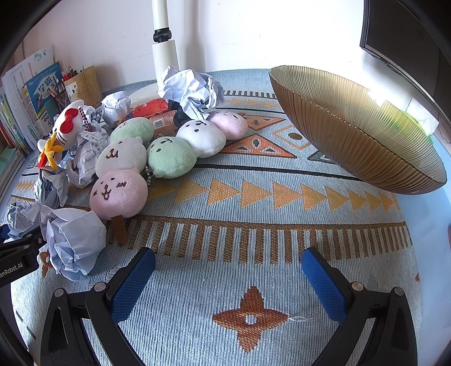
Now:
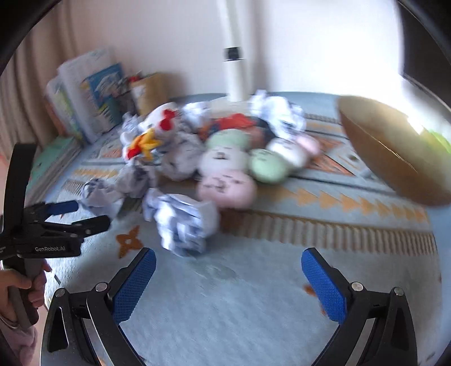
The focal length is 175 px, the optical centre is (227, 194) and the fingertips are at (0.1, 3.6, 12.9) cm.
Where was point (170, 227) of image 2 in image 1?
[52, 249]
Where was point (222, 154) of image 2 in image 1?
[112, 151]
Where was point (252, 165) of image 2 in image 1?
[149, 158]
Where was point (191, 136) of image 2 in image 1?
[97, 133]
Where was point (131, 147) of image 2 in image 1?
[41, 155]
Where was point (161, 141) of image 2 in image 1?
[62, 145]
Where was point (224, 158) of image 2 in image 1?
[114, 156]
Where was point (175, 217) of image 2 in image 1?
[53, 237]
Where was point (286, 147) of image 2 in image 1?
[194, 130]
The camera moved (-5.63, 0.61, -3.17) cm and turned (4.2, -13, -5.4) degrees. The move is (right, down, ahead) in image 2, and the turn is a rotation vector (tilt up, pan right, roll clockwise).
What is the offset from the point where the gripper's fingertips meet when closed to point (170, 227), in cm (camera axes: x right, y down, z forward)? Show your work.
In image 1: (52, 249)
Lens distortion: too large to triangulate
Estimated depth ≈ 11.7 cm
Right of the camera ≈ -4.0 cm
Down from the camera ≈ 2.3 cm
Offset = (right, down, depth) − fingertips = (-4.0, 2.3, 11.7) − (0.1, 3.6, 12.9) = (-4.1, -1.3, -1.2) cm
Would closing now pinch that exact spot? maybe
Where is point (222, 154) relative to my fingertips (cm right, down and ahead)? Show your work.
In image 1: (112, 151)
Lens distortion: too large to triangulate
Estimated depth ≈ 17.1 cm
Right of the camera = (x − centre x) × depth / focal length = (222 − 227) × 17.1 / 175 = -0.5 cm
Down from the camera = (y − centre y) × depth / focal length = (154 − 194) × 17.1 / 175 = -3.9 cm
Offset = (right, down, depth) − fingertips = (-0.5, -3.9, 17.1) − (0.1, 3.6, 12.9) = (-0.6, -7.5, 4.2) cm
Would closing now pinch that exact spot? no
